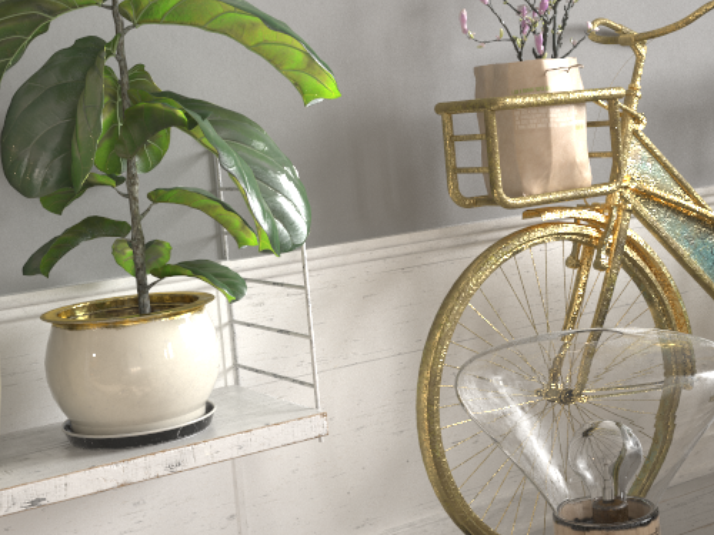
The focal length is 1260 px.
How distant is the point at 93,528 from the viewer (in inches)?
78.7

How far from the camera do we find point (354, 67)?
2199 mm

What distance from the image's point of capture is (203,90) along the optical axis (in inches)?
80.7

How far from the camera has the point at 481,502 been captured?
7.81 ft

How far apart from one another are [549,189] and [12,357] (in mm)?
908

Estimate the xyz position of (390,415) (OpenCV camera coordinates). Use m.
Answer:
(0.06, 0.26, 2.28)

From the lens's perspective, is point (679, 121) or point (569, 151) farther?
point (679, 121)

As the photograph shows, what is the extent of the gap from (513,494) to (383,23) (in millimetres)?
916

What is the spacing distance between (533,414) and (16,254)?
2.62 ft

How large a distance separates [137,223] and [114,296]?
225 millimetres

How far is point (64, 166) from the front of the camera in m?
1.64

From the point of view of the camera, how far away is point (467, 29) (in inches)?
84.1

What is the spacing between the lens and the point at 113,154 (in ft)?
6.35

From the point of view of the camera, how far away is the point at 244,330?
2114mm

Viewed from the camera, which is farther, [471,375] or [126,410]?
[471,375]

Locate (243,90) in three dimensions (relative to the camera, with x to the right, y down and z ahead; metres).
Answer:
(-0.19, -0.29, 2.09)

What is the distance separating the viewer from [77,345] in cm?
173

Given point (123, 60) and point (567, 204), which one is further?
point (567, 204)

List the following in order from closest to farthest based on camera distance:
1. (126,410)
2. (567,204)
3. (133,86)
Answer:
(126,410) < (133,86) < (567,204)

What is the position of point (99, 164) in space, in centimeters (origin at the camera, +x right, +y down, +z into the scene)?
(-40, -16, 195)

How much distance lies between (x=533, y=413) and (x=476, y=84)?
2.09 ft

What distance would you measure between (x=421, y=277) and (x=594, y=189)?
0.35m

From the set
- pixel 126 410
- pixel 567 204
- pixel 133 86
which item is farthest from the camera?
pixel 567 204
